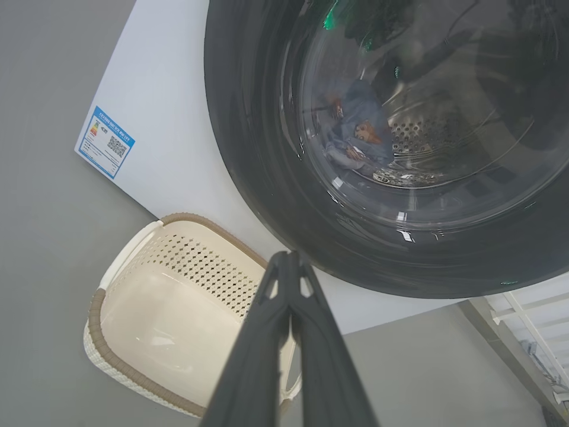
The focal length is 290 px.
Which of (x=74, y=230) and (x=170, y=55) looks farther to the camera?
(x=74, y=230)

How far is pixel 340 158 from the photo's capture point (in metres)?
0.390

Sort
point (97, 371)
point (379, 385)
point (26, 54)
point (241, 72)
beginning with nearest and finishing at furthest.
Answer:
point (241, 72) < point (97, 371) < point (26, 54) < point (379, 385)

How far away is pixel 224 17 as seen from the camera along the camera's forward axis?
0.826ft

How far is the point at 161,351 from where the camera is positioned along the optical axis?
42.5cm

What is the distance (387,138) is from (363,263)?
16.3 cm

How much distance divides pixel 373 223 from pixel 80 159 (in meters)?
0.461

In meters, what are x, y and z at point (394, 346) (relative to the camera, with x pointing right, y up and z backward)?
(0.319, -0.386, -0.826)

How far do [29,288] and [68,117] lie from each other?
284 millimetres

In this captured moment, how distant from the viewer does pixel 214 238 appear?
0.438m

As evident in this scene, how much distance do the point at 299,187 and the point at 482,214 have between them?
219 millimetres

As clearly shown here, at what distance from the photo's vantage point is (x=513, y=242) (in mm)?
309

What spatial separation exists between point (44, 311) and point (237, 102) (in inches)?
13.29

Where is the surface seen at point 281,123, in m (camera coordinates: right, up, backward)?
(-0.002, 0.098, -0.313)

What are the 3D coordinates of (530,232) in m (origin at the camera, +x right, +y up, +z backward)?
(0.270, -0.021, -0.299)

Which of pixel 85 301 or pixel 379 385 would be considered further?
pixel 379 385

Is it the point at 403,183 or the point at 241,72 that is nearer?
the point at 241,72

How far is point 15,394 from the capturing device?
30.0 centimetres

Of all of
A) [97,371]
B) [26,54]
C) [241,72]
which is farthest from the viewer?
[26,54]

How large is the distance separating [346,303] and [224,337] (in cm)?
21.8

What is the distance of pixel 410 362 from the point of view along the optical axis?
33.04 inches

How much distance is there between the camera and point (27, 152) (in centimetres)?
41.4

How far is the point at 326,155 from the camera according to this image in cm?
37.6
